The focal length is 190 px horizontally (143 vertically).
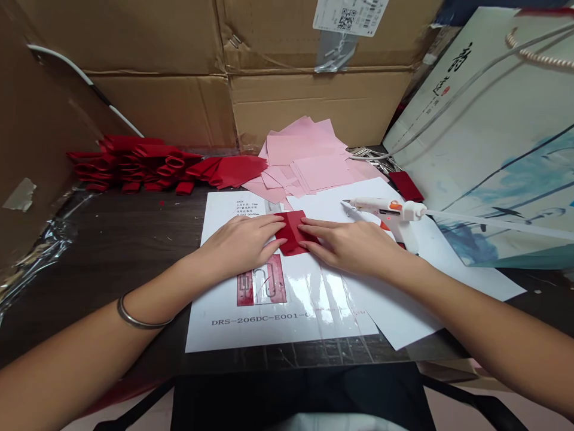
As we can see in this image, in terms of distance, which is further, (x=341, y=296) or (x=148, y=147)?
(x=148, y=147)

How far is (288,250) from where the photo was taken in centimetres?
28.1

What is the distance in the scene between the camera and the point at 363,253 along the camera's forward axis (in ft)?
0.729

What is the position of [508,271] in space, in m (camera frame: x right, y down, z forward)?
(0.307, 0.104, 0.294)

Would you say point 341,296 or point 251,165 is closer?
point 341,296

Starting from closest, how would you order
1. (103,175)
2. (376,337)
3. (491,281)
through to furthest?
(376,337)
(491,281)
(103,175)

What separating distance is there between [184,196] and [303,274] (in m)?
0.271

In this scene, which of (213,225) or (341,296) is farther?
(213,225)

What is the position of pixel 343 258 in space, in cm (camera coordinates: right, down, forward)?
(6.6, 6.7, 23.1)

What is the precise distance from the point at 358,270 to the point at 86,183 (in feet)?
1.604

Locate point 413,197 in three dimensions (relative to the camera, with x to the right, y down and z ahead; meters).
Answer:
(0.229, -0.044, 0.371)

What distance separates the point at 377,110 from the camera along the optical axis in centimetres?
42.8

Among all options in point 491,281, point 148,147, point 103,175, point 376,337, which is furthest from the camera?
point 148,147

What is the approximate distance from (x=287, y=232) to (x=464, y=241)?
255 millimetres

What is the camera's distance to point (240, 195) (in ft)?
1.149

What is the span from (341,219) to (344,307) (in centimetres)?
17.2

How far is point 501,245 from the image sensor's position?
0.256 meters

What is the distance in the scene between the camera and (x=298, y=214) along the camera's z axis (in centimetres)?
33.0

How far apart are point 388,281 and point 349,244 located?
6.3 centimetres

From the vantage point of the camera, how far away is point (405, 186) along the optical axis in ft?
1.288

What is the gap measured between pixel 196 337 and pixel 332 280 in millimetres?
180

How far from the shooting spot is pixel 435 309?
0.206 meters

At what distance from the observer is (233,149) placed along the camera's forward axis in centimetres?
39.3
